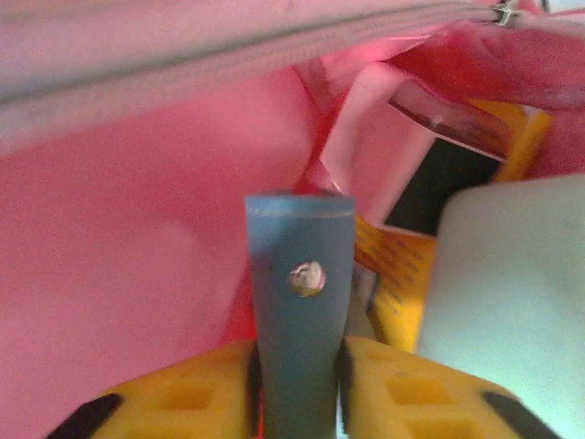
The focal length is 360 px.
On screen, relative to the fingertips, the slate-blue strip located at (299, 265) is higher.
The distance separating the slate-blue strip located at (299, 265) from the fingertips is 34 millimetres.
